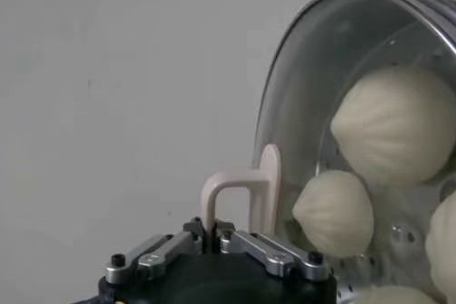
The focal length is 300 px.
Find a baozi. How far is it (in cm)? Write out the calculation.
Position in the image: (394, 120)
Edges: (357, 83), (440, 167)
Apparent span = sqrt((440 - 357)^2 + (167 - 83)^2) = 118 px
Physical span ≈ 6.8 cm
Depth = focal length * physical span / apparent span = 300 * 6.8 / 118 = 17.3 cm
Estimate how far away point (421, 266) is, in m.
0.193
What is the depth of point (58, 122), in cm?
51.1
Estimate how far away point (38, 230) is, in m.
0.534
